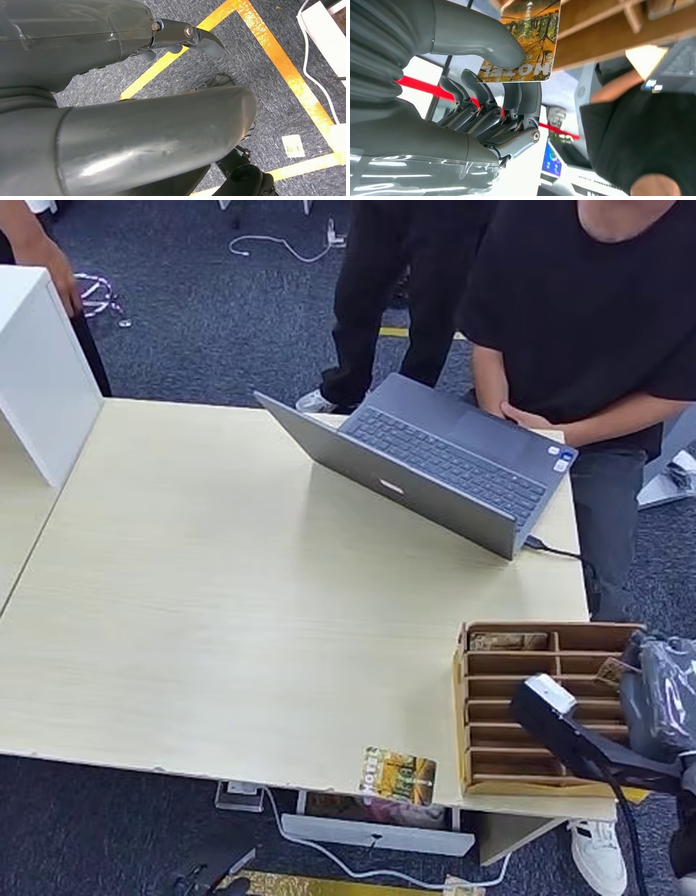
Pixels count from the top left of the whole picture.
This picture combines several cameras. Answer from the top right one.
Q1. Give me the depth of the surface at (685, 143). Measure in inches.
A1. ~23in.

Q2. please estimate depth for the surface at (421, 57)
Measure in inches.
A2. ~108in.

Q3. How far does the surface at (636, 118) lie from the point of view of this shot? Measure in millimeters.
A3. ~660mm.

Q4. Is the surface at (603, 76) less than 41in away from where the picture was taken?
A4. Yes.

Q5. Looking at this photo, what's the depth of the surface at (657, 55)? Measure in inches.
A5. ~14in.

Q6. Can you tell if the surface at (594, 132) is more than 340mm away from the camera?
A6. Yes.

